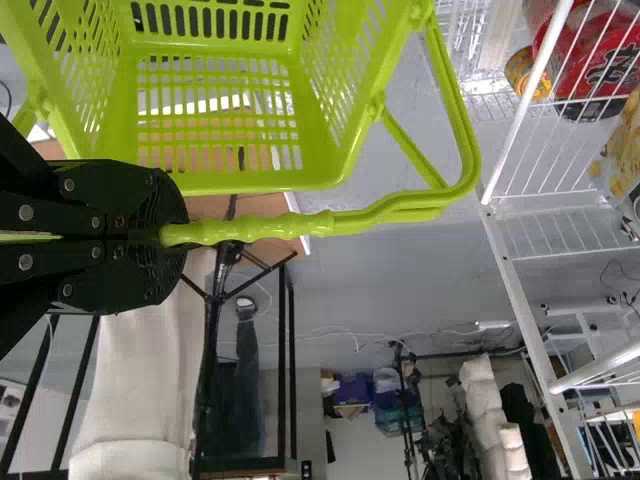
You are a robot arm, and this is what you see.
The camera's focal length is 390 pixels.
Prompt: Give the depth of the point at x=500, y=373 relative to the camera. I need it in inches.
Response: 124.1 in.

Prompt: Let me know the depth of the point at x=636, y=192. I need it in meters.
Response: 0.453 m.

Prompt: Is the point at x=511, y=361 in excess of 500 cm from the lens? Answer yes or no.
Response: No.

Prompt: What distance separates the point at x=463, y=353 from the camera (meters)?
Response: 3.151 m.

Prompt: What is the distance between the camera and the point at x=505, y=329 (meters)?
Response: 2.774 m.

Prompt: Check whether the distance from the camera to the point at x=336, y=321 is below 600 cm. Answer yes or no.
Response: Yes.

